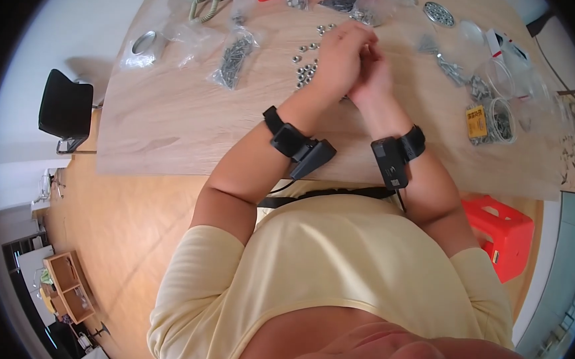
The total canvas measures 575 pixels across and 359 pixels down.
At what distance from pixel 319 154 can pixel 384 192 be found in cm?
17.1

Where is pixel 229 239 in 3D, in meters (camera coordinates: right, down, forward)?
(-0.070, 0.070, 0.229)

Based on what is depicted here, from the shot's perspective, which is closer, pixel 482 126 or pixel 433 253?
pixel 433 253

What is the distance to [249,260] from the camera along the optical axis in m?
0.205

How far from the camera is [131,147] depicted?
16.69 inches

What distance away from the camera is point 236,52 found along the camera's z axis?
1.152 ft

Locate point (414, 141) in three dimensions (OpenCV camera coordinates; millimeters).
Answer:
(169, -54, 231)

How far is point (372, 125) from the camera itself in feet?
0.844

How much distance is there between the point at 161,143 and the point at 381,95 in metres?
0.447

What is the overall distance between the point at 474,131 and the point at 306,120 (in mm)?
322

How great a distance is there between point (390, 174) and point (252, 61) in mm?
326

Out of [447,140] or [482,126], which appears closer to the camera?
[482,126]

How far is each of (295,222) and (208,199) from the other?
0.430 feet

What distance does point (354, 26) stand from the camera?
183mm

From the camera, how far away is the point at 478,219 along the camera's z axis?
1.959 feet

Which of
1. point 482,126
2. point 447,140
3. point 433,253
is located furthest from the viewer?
point 447,140

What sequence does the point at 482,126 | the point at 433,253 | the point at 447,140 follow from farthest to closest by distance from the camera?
1. the point at 447,140
2. the point at 482,126
3. the point at 433,253

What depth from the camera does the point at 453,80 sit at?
26.7 cm

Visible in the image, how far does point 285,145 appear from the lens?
25.6 centimetres

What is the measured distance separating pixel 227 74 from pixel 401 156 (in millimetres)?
349

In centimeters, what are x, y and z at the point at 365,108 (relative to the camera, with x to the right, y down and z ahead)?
(10.7, -10.0, 25.8)

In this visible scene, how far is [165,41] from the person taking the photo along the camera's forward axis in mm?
391
